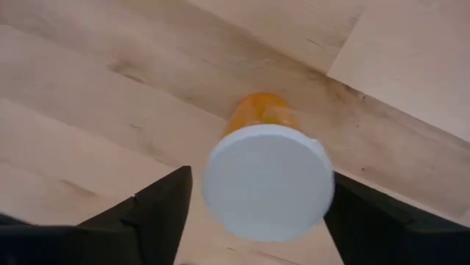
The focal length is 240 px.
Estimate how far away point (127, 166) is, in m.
0.163
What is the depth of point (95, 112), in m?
0.149
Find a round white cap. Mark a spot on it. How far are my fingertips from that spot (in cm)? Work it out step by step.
Where the fingertips would meet: pixel (256, 174), depth ≈ 10.9 cm
Round white cap: pixel (268, 188), depth ≈ 7.9 cm
Ahead = object depth − fingertip depth = 7.9 − 10.9 = -3.0 cm
Right of the fingertips ≈ 0.1 cm
Down from the fingertips ≈ -0.1 cm
Distance = √(ahead² + right² + down²) = √((-3.0)² + 0.1² + (-0.1)²) = 3.0 cm
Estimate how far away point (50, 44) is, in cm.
13.4
